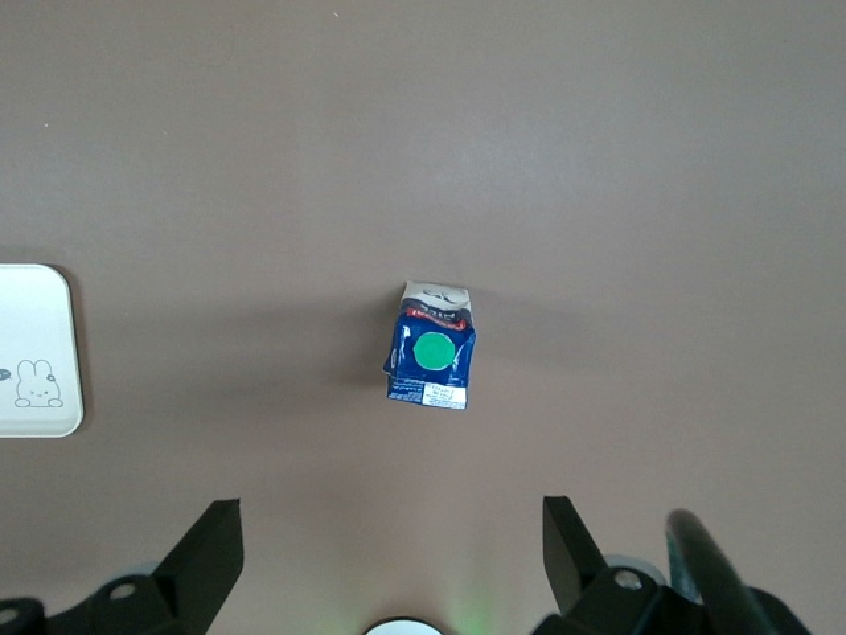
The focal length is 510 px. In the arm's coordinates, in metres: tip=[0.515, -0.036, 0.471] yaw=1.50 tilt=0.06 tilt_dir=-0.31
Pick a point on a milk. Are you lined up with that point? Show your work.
Milk: pixel (430, 347)
Going straight down, the gripper lands at: (414, 332)
Error right in the image ≈ 0.013 m
Error up in the image ≈ -0.010 m
Image right, in the arm's axes = (cos(yaw), sin(yaw)) = (cos(1.50), sin(1.50)) = (0.071, 0.997)
Image up, in the arm's axes = (-sin(yaw), cos(yaw)) = (-0.997, 0.071)
Move = error right × image right + error up × image up = 0.013 × (0.071, 0.997) + (-0.010) × (-0.997, 0.071) = (0.011, 0.012) m
Target = tip + move = (0.515, -0.036) + (0.011, 0.012) = (0.526, -0.024) m
Distance to move = √(0.011² + 0.012²) = 0.016 m
Lined up (within 0.02 m)? 0.016 < 0.02, so yes
